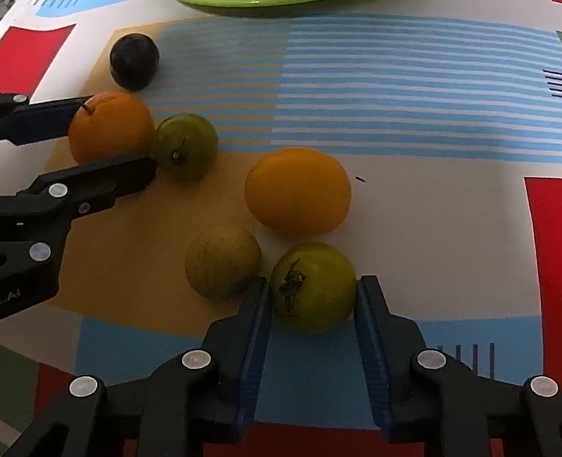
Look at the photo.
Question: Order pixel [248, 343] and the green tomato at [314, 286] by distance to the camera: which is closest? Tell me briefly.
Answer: Looks like pixel [248, 343].

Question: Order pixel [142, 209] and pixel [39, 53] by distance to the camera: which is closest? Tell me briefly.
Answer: Looks like pixel [142, 209].

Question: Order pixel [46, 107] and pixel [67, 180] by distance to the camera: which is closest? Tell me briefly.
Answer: Looks like pixel [67, 180].

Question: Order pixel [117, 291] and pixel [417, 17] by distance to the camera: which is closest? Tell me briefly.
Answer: Looks like pixel [117, 291].

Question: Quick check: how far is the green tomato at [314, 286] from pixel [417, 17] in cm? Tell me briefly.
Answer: My estimate is 16.8 centimeters.

